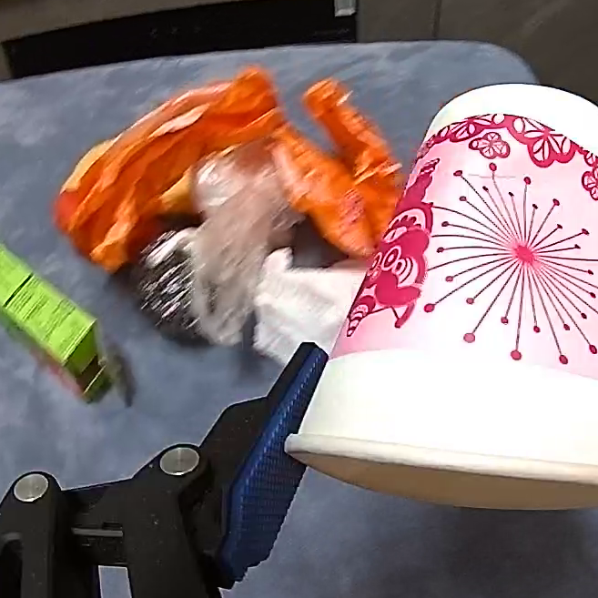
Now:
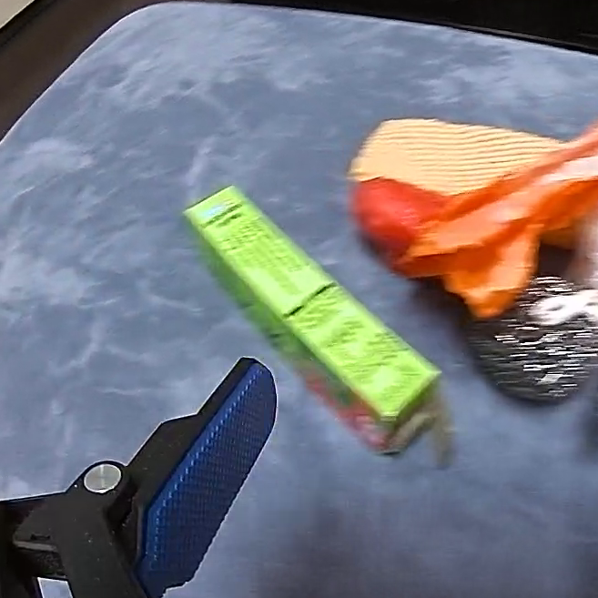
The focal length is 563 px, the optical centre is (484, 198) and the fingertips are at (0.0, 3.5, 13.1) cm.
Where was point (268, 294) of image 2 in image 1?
out of view
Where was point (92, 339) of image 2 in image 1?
out of view
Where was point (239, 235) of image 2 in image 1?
out of view
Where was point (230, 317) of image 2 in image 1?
out of view
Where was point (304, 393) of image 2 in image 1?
[37, 369]
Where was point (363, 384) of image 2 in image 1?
[48, 342]
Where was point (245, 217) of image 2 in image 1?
out of view
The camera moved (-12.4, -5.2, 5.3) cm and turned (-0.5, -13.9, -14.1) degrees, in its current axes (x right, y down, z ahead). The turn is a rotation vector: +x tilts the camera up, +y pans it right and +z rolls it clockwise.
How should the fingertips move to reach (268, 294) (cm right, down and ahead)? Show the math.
In image 1: out of view, so can't triangulate
Estimated depth ≈ 22.9 cm
Right of the camera ≈ -9.3 cm
Down from the camera ≈ 4.2 cm
Offset = (right, down, depth) - fingertips = (-9.3, 4.2, 22.9) - (0.0, 3.5, 13.1) = (-9.3, 0.7, 9.8) cm
Between the fingers? no
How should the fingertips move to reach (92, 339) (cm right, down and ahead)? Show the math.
In image 1: out of view, so can't triangulate
Estimated depth ≈ 23.3 cm
Right of the camera ≈ -20.3 cm
Down from the camera ≈ 7.3 cm
Offset = (right, down, depth) - fingertips = (-20.3, 7.3, 23.3) - (0.0, 3.5, 13.1) = (-20.3, 3.8, 10.2) cm
Between the fingers? no
